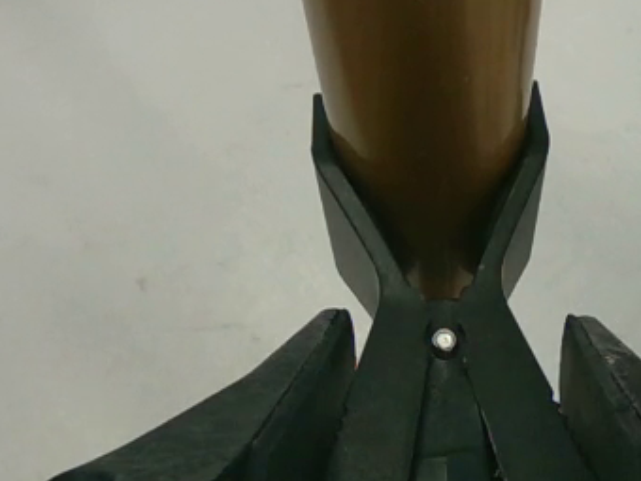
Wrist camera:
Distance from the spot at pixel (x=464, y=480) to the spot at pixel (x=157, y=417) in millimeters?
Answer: 351mm
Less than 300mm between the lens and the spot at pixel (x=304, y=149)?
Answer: no
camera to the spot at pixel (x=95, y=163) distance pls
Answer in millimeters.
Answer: 504mm
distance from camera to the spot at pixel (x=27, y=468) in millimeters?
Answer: 445mm
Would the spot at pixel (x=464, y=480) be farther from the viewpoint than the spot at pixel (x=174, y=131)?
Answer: no
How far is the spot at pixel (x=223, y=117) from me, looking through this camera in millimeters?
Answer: 499mm
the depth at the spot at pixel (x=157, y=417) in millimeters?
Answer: 441mm
